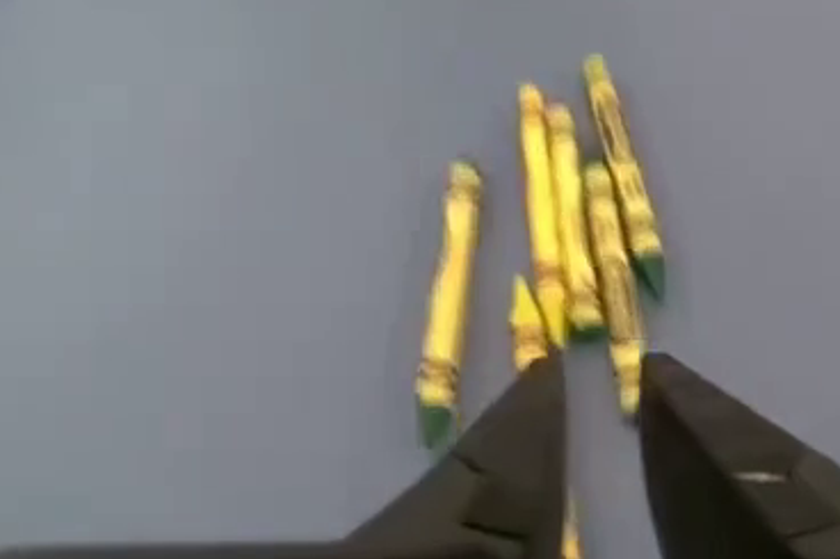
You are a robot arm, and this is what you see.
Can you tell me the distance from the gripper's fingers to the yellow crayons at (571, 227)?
11.1 centimeters
